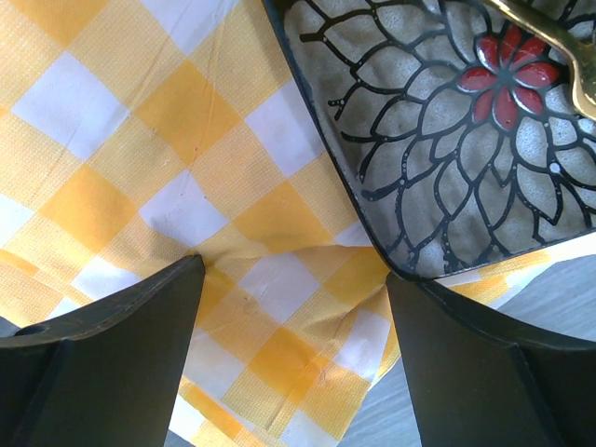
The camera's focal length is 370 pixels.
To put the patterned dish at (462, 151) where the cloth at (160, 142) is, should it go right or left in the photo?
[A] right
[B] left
[B]

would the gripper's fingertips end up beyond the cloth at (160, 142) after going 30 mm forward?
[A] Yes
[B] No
[A]

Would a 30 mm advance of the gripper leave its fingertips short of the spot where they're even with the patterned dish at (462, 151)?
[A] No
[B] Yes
[A]

